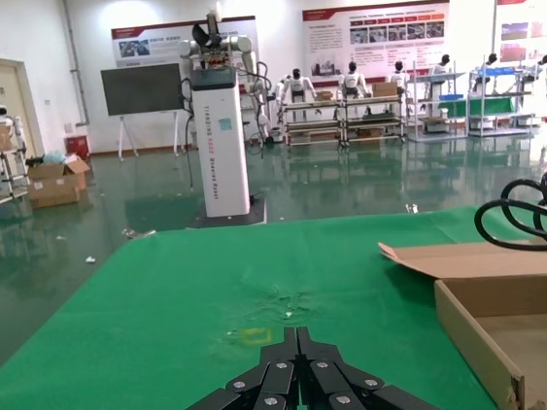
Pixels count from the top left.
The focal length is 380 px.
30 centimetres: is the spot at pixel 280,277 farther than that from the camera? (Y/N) Y.
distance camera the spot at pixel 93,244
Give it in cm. 309.0 centimetres.
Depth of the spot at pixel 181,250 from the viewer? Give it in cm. 82.8 centimetres.
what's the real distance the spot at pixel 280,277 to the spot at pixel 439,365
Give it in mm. 304 millimetres.
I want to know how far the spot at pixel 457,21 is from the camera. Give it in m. 6.214 metres.
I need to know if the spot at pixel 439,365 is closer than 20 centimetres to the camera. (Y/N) N.
